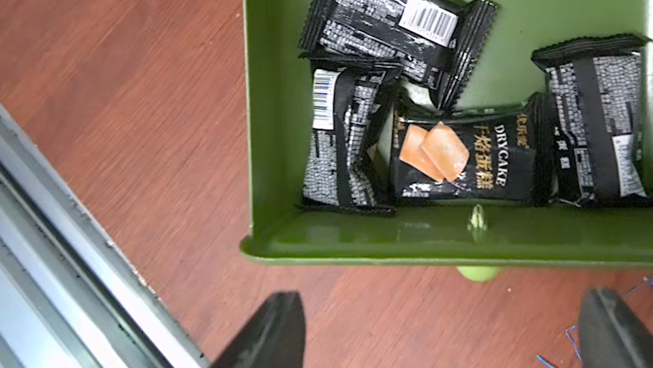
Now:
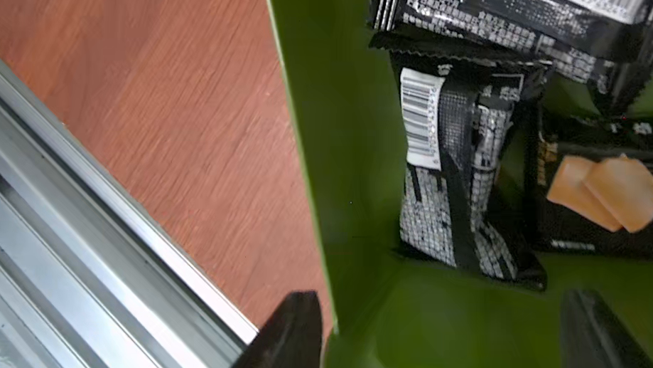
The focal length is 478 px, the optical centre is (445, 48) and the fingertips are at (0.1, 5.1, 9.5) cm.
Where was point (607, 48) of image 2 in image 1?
[434, 61]
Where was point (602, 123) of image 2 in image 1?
[435, 113]
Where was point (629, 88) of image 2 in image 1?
[449, 88]
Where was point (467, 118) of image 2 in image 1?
[349, 94]
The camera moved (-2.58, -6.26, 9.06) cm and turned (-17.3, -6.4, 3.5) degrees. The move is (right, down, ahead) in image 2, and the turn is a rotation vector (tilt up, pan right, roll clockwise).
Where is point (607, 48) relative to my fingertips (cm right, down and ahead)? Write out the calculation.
Match in image 1: (434, 61)
Lens distortion: small
Without the rotation = (434, 61) rotated by (17.3, 6.4, -3.5) degrees = (485, -88)
Parallax in y = -88 - 48 = -136 px
Pixels from centre = -88 - 48 = -136 px
Depth = (focal length × move down - pixels from centre × move ahead) / parallax = (478 × (-6.26) - (-136) × 9.06) / (-136) = (-2992.28 - (-1232.16)) / (-136) = -1760.12 / (-136) = 12.9 cm
Right of the camera = (x - centre x) × depth / focal length = (607 - 445) × 12.9 / 478 = 4.4 cm
Down from the camera = (y - centre y) × depth / focal length = (48 - 48) × 12.9 / 478 = 0.0 cm
From the fingertips = (right, down, depth) - fingertips = (4.4, 0.0, 12.9) - (0.1, 5.1, 9.5) = (4.3, -5.1, 3.4) cm
Would the fingertips close on that exact spot? no
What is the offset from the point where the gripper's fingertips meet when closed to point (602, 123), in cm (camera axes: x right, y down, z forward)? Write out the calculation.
Match in image 1: (435, 113)
Lens distortion: small
Without the rotation = (435, 113) rotated by (17.3, 6.4, -3.5) degrees = (489, -34)
Parallax in y = -34 - 123 = -157 px
Pixels from centre = -34 - 48 = -82 px
Depth = (focal length × move down - pixels from centre × move ahead) / parallax = (478 × (-6.26) - (-82) × 9.06) / (-157) = (-2992.28 - (-742.92)) / (-157) = -2249.36 / (-157) = 14.3 cm
Right of the camera = (x - centre x) × depth / focal length = (602 - 445) × 14.3 / 478 = 4.7 cm
Down from the camera = (y - centre y) × depth / focal length = (123 - 48) × 14.3 / 478 = 2.2 cm
From the fingertips = (right, down, depth) - fingertips = (4.7, 2.2, 14.3) - (0.1, 5.1, 9.5) = (4.6, -2.9, 4.8) cm
Would the fingertips close on that exact spot? no
